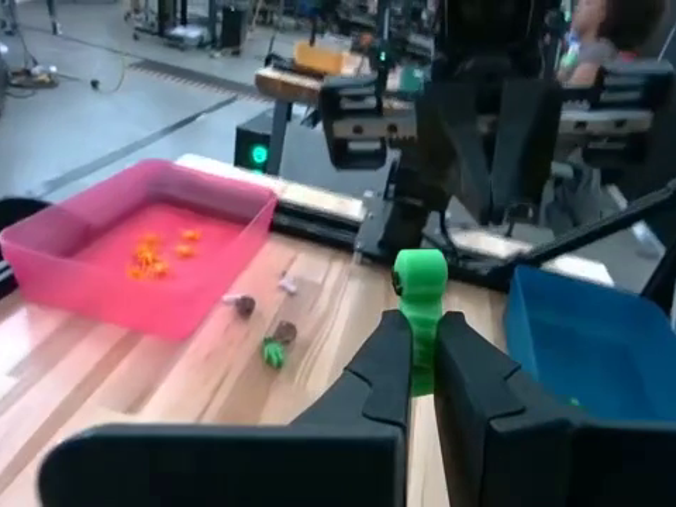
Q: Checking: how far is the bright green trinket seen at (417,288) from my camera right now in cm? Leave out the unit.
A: 10
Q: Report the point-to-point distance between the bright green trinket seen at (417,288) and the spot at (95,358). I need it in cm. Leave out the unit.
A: 40
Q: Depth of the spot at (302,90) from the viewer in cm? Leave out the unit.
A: 161
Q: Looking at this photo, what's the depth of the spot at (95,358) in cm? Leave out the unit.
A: 42
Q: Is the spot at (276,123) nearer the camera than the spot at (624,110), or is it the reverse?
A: spot at (624,110)
